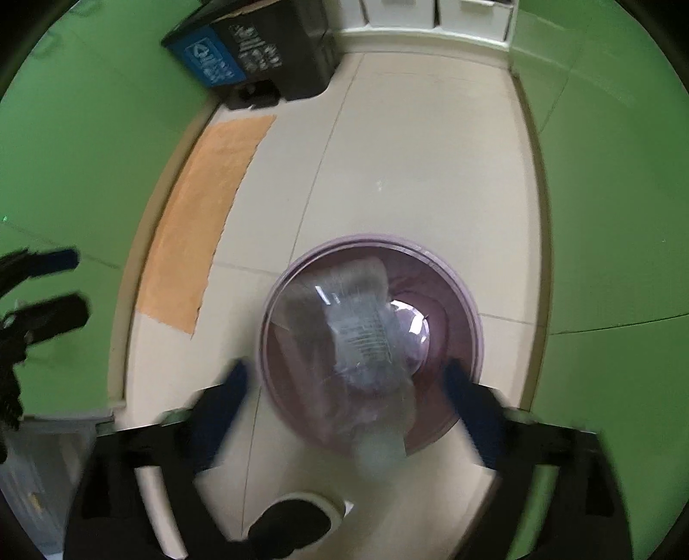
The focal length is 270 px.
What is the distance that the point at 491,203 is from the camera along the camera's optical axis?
1.410 ft

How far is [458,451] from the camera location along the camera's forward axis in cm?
36.4

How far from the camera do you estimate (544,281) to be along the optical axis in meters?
0.384

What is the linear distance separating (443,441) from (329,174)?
21.70 inches

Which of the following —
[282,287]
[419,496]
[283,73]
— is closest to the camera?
[282,287]

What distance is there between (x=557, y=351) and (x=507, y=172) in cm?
37.0

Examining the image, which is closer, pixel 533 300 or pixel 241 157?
pixel 533 300

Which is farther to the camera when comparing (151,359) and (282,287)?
(151,359)

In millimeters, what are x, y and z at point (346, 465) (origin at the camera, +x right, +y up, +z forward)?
(-2, -306, 398)

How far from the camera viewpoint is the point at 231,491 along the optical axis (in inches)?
16.85

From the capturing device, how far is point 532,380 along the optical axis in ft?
1.182

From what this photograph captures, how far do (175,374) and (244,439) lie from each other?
0.762 feet

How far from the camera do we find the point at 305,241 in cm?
48.9

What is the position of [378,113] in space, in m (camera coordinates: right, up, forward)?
(0.074, 0.426, 0.518)

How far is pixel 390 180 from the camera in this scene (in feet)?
1.566

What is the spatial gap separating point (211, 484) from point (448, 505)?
52.1 cm

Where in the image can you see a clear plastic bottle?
(366, 340)

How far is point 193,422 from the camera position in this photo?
0.238 feet
